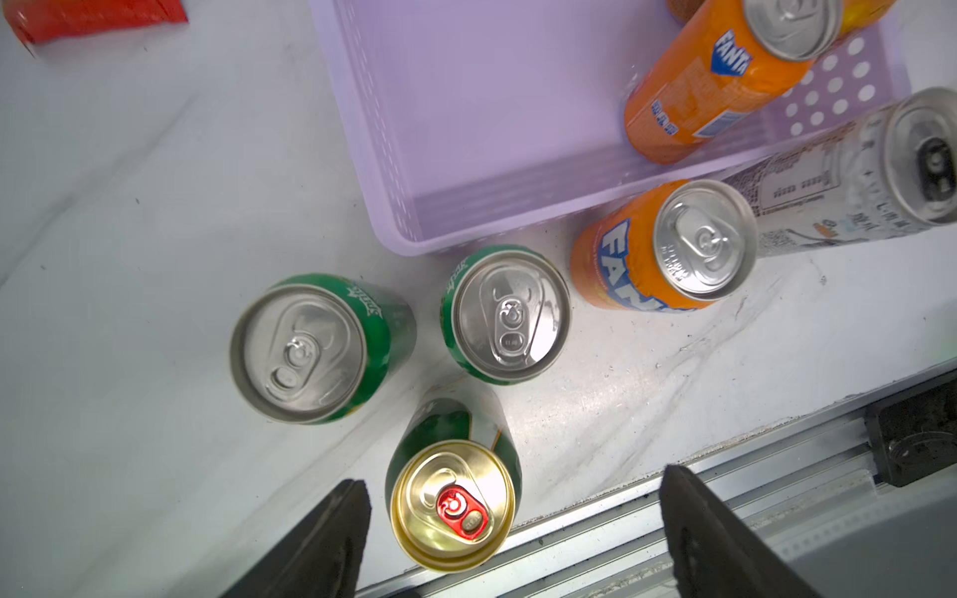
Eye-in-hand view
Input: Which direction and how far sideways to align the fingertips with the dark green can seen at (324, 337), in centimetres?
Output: left: 7.0
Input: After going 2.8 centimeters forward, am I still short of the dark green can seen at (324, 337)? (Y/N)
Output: Y
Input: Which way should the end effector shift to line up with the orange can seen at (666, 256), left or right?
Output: right
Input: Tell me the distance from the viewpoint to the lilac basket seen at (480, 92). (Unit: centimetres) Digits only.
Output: 25.3
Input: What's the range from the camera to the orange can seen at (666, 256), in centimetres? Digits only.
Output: 15.7
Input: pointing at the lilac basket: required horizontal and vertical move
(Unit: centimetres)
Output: left: 0.8 / up: 10.5
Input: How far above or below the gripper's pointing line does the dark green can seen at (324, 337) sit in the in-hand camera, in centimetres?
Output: up: 1.1
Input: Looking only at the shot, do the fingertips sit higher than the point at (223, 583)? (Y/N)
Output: Y
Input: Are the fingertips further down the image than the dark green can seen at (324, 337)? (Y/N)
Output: Y
